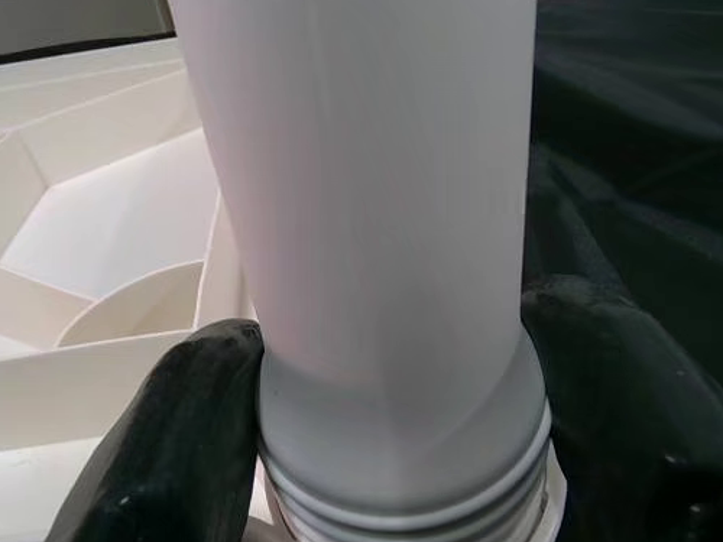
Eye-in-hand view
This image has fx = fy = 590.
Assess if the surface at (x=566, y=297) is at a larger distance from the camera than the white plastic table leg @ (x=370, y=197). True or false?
true
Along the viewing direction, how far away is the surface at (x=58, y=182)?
0.261 meters
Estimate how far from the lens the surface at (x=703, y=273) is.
0.215 meters
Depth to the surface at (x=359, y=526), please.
0.073 meters
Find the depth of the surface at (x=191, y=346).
0.078 meters
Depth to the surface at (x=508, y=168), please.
0.062 meters
